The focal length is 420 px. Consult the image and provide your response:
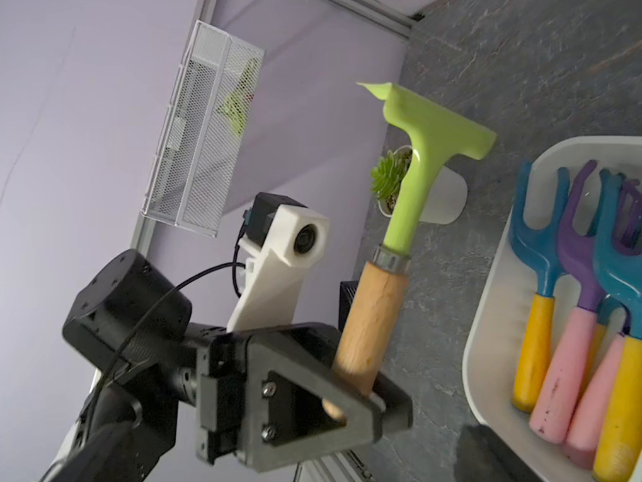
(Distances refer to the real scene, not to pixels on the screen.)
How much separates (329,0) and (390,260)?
27.61 inches

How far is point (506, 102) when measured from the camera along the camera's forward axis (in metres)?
0.540

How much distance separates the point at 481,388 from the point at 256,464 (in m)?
0.264

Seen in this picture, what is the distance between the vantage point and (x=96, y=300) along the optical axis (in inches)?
10.85

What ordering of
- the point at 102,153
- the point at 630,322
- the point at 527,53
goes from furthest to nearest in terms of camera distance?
the point at 102,153 → the point at 527,53 → the point at 630,322

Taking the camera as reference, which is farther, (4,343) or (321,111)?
(321,111)

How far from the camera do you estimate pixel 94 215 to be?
2.146 ft

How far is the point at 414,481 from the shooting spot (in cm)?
54.7

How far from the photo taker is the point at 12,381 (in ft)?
2.081

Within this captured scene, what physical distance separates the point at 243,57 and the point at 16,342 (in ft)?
1.754

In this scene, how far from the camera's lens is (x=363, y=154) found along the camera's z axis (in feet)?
2.667

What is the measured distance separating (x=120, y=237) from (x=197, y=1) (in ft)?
1.255

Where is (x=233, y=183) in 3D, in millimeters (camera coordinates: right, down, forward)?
(-156, -96, 732)

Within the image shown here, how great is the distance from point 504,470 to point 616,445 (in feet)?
0.998

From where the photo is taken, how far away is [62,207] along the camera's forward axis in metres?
0.638

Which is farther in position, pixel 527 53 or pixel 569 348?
pixel 527 53

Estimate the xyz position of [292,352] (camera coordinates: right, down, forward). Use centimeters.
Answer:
(-1.6, 5.3, 22.3)

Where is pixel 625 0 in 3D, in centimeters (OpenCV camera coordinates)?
(29.8, -22.2, 42.6)

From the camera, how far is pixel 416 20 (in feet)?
2.636

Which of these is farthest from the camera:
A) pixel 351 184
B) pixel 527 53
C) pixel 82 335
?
pixel 351 184

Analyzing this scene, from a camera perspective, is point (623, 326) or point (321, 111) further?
point (321, 111)

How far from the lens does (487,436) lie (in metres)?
0.102

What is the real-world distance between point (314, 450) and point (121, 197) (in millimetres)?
575
